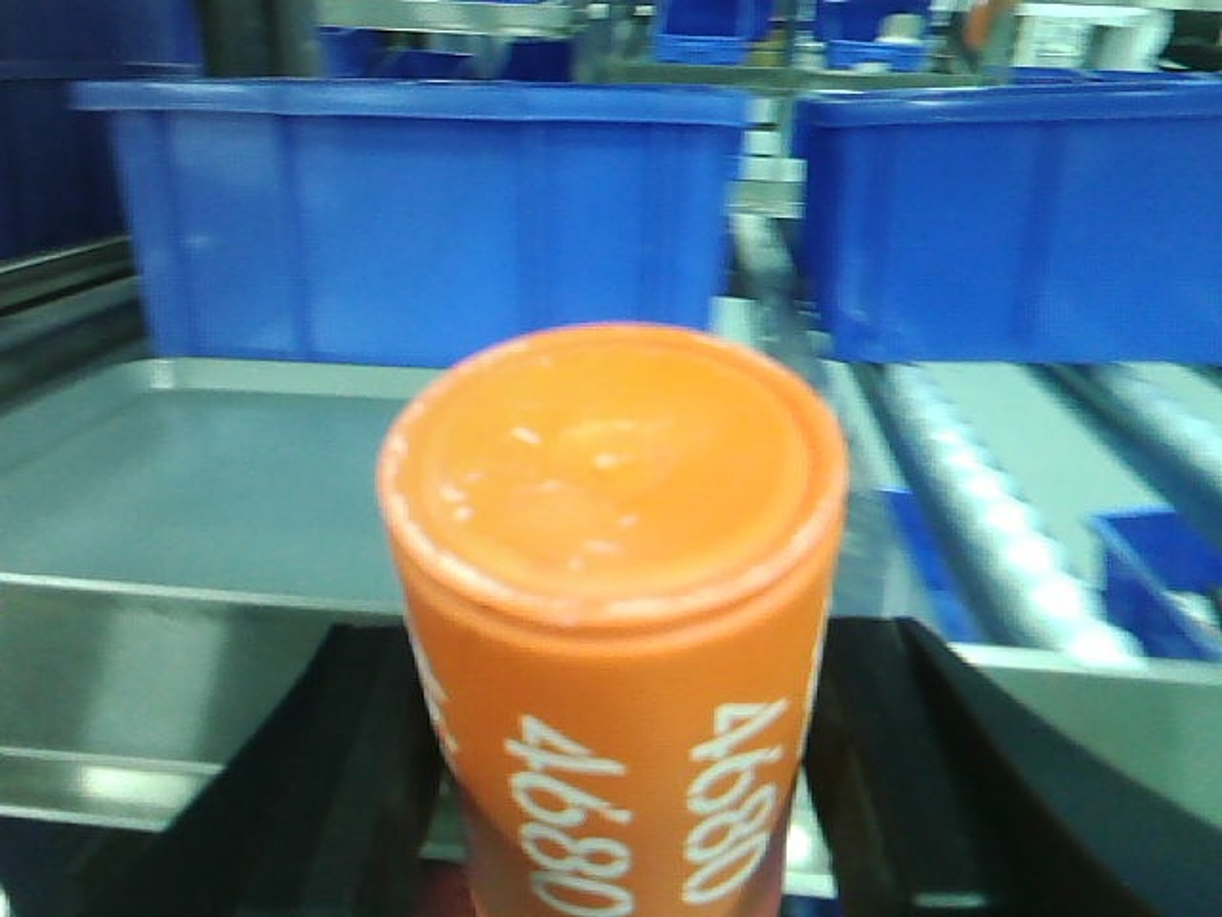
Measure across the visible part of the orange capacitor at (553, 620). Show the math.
True span ≈ 3.8 cm
Endpoints: (407, 620), (825, 620)
Span in pixels = 825 - 407 = 418 px
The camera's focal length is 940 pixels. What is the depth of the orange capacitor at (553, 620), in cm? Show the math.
Depth = focal length * true span / span in pixels = 940 * 3.8 / 418 = 8.5 cm
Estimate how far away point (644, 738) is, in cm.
7.9
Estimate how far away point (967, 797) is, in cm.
8.5
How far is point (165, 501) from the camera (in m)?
0.399
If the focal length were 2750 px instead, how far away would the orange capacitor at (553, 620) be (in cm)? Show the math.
Depth = focal length * true span / span in pixels = 2750 * 3.8 / 418 = 25.0 cm
